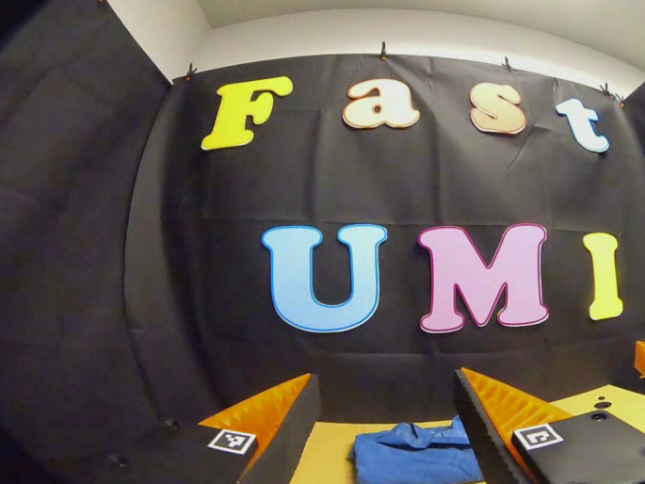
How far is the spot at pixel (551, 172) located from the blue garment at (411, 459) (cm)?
100.3 centimetres

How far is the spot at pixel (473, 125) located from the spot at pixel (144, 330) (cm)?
124.4 centimetres

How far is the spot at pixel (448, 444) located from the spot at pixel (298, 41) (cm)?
169.2 centimetres

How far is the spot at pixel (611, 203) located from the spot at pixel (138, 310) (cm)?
157.3 centimetres

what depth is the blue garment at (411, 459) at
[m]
0.475 metres

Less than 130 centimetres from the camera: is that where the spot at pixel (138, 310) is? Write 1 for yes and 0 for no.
1

